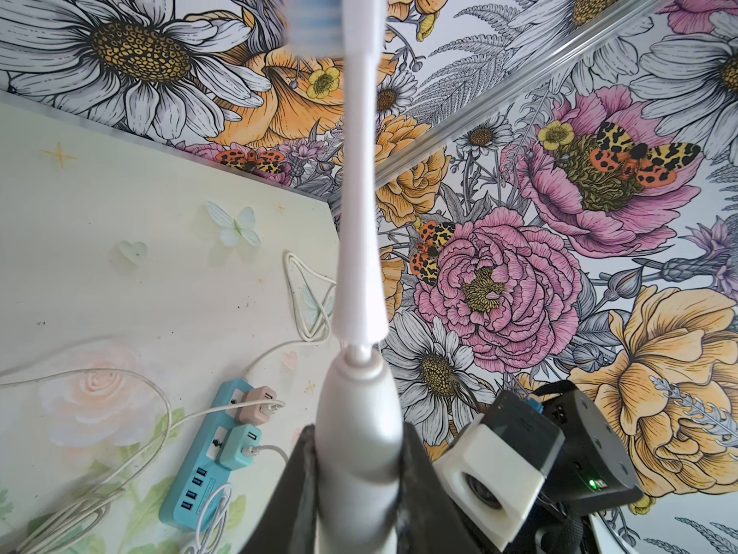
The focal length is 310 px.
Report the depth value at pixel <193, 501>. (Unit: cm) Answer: About 34.9 centimetres
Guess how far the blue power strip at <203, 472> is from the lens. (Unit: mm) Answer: About 369 millimetres
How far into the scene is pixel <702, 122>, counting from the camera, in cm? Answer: About 54.4 centimetres
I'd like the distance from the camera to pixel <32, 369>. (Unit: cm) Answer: About 29.9 centimetres
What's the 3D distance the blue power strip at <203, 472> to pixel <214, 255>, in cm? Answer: About 29.7 centimetres
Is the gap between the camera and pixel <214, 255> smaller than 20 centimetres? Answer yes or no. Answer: No
